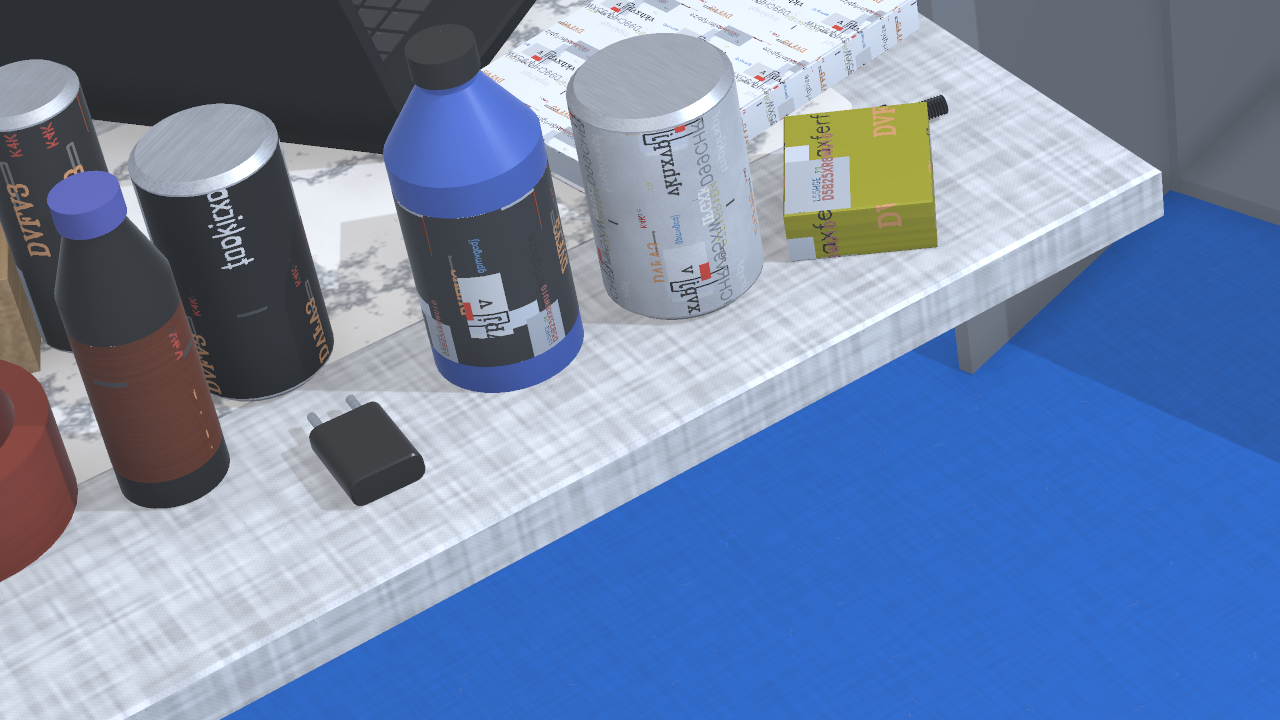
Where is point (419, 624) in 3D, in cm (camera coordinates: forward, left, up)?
(249.6, 17.9, -21.5)

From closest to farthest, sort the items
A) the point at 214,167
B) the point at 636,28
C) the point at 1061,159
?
the point at 214,167 < the point at 1061,159 < the point at 636,28

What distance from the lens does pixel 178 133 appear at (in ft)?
4.36

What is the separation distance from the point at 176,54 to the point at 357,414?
259mm

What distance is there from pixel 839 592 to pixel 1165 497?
277 millimetres

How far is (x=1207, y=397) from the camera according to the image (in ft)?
8.41

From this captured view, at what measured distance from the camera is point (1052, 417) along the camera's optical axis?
8.447ft

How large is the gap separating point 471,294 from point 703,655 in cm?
113.5

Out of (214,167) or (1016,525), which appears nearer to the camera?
(214,167)

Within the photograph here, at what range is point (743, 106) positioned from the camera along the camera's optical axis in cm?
146.2

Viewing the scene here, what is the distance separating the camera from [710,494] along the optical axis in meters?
2.56

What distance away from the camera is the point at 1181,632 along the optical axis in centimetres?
235.6

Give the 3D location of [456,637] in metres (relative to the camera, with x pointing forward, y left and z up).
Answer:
(2.477, 0.148, -0.224)

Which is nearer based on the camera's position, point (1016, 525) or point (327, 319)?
point (327, 319)

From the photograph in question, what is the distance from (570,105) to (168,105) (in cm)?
29.7

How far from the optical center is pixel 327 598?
1266 mm

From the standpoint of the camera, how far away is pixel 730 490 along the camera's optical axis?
8.417ft
